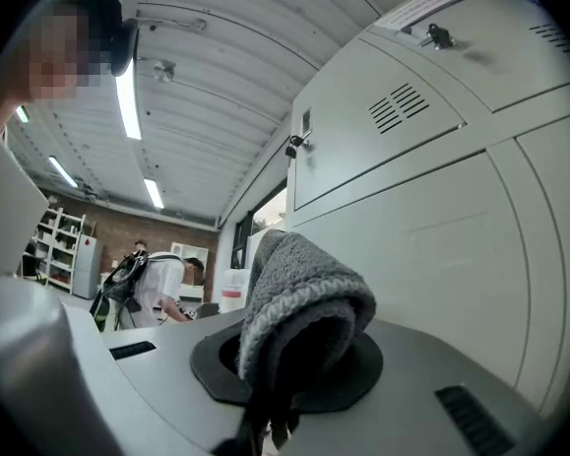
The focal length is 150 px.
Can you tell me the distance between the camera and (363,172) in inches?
6.14

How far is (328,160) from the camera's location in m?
0.216

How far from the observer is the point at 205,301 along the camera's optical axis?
3608mm

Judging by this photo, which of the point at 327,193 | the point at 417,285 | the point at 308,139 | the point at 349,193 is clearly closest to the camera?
the point at 417,285

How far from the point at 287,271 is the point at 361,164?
0.530 ft

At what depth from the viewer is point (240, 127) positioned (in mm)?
1585

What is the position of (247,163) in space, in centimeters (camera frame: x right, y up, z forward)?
(-59.3, 101.3, 222.4)

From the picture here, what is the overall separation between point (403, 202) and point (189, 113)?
85.10 inches

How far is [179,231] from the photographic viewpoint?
3.708m

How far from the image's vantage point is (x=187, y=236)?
12.401 ft

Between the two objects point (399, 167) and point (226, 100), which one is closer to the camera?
point (399, 167)

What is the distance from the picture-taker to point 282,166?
190.9 cm

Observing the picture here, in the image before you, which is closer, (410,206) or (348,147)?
(410,206)

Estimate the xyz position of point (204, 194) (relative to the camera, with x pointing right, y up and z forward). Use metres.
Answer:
(-1.798, 0.749, 3.062)

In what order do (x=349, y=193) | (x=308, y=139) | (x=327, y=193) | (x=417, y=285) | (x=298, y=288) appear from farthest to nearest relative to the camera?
(x=308, y=139) > (x=327, y=193) > (x=349, y=193) > (x=417, y=285) > (x=298, y=288)

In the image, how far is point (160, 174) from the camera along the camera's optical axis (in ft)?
7.566

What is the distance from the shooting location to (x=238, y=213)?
3.419 metres

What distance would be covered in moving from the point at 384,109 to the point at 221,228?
4.531m

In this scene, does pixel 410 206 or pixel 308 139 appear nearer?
pixel 410 206

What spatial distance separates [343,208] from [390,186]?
0.060 metres

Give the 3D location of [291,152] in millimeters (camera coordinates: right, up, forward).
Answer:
(13, 143, 264)

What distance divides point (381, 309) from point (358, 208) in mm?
104

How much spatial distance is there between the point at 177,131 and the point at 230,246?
2819 millimetres
